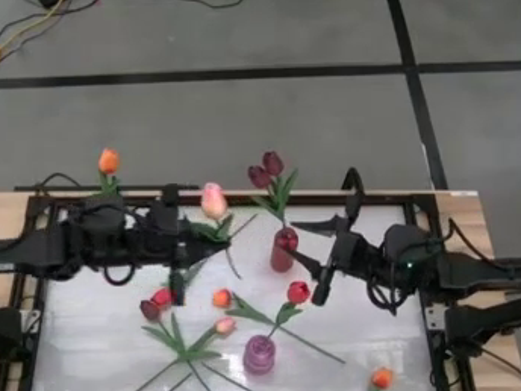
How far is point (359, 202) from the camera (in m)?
0.767
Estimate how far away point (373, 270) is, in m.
0.747
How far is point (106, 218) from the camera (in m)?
0.625
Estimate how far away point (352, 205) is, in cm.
76.4
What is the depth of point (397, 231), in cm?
68.1
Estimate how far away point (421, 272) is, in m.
0.709
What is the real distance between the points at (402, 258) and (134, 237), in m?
0.381
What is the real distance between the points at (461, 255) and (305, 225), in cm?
24.2
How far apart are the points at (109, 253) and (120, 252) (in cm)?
1.5
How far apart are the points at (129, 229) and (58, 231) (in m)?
0.101
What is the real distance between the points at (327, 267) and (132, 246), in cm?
31.4
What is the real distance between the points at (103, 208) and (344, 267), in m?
0.351
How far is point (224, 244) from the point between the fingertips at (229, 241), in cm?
1.1
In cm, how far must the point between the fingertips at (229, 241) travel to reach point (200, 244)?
4.9
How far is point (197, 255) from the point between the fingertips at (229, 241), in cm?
5.3
